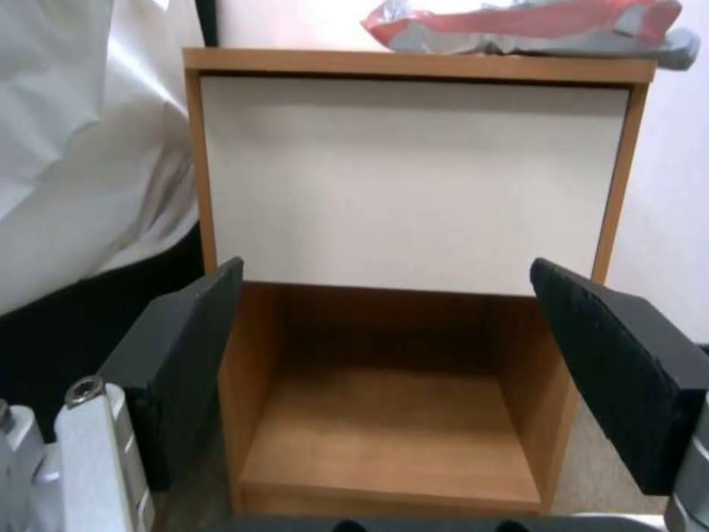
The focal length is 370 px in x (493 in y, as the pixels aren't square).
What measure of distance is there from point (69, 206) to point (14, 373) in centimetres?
9.2

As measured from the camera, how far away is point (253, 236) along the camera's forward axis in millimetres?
358

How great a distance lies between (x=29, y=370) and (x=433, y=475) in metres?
0.422

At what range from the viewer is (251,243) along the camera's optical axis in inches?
14.20

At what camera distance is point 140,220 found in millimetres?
358

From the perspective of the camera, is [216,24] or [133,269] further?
[216,24]

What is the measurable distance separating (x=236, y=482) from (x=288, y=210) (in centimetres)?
27.9

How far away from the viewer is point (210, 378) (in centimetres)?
10.3

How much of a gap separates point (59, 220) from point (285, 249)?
0.174m

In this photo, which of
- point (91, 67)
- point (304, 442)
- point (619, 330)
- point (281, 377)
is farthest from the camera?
point (281, 377)

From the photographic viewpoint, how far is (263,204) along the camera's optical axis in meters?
0.347

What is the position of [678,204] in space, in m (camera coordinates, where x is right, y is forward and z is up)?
(0.545, 0.626, 0.078)

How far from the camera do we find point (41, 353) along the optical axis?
0.261 metres

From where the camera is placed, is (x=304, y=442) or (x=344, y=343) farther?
(x=344, y=343)

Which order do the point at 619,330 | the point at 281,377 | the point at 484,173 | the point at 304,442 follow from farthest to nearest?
the point at 281,377 → the point at 304,442 → the point at 484,173 → the point at 619,330

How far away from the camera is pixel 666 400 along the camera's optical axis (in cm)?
7.7

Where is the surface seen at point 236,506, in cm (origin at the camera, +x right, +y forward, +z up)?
(-14.9, 47.5, -23.0)

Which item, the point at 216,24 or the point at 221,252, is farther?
the point at 216,24

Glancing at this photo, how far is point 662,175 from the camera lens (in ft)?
2.018

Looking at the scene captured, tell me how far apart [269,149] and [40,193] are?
164 millimetres

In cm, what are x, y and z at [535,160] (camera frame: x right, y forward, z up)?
(15.2, 31.3, 6.6)

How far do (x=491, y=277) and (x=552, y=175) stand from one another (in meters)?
0.084

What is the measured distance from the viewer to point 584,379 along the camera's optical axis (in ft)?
0.344
